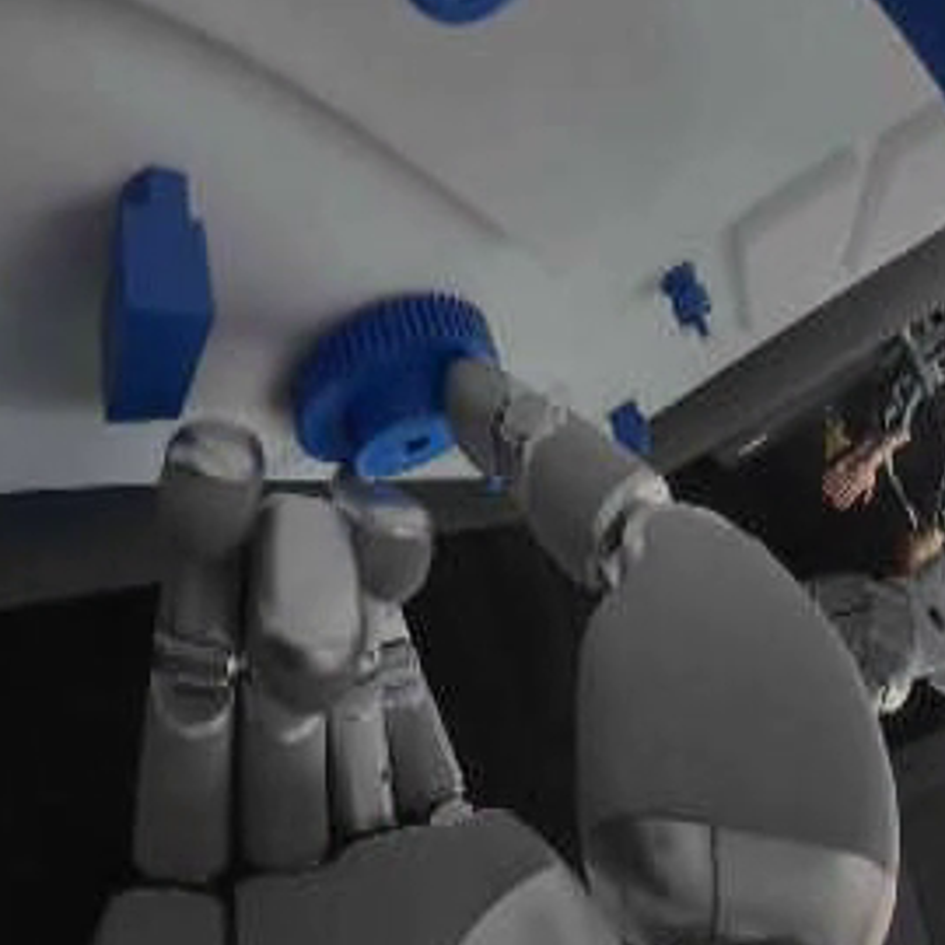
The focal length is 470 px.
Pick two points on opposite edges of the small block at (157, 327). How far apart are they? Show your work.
Real span ≈ 3.2 cm
Opposite edges: (157, 166), (157, 418)
Apparent span = 418 − 166 = 252 px
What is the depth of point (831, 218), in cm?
13.0
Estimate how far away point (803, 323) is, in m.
0.27
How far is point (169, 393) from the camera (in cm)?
6.2
